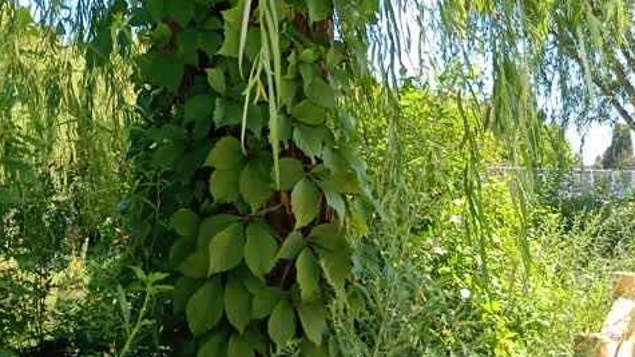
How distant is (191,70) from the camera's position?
6.23 feet

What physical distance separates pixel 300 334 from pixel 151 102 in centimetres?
58

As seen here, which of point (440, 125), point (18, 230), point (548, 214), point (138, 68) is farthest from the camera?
point (548, 214)

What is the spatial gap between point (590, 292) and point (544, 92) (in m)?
1.82

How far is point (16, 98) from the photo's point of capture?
1.27 metres

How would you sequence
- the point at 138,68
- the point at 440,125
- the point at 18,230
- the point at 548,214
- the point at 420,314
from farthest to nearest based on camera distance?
1. the point at 548,214
2. the point at 440,125
3. the point at 18,230
4. the point at 138,68
5. the point at 420,314

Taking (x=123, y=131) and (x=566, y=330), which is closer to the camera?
(x=123, y=131)

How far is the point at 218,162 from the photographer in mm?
1742

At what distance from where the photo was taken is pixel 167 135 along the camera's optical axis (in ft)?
6.14

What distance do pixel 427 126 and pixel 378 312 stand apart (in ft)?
4.66

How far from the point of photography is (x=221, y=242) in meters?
1.72

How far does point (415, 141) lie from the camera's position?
2.40 meters

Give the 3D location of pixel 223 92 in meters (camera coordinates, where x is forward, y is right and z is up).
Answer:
(1.76, -0.17, 0.16)

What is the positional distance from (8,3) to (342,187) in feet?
3.65

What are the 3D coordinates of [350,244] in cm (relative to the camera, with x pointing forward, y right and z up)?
(179, 6, -12)

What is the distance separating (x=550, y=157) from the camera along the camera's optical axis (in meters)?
2.33

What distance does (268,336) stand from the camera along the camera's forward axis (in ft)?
5.92

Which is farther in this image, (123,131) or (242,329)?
(123,131)

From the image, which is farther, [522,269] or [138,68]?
[522,269]

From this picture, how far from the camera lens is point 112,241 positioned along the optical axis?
7.80ft

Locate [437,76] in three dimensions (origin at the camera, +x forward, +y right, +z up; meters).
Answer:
(2.47, 0.31, 0.26)

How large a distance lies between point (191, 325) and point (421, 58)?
0.89m

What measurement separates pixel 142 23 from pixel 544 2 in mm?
1017
